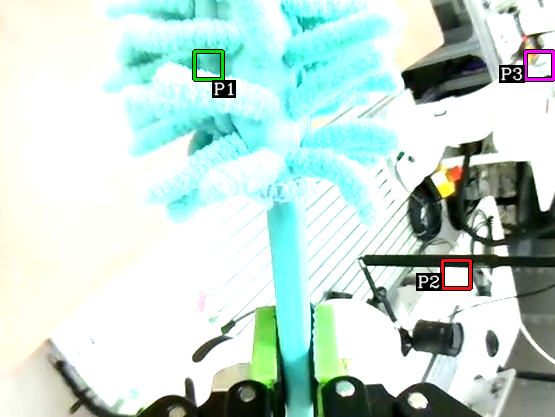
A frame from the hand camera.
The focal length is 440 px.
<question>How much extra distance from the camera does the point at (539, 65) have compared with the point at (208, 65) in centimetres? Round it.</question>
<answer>About 206 cm</answer>
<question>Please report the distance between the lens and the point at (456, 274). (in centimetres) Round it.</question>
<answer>About 111 cm</answer>
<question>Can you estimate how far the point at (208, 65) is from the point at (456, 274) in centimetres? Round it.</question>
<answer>About 115 cm</answer>
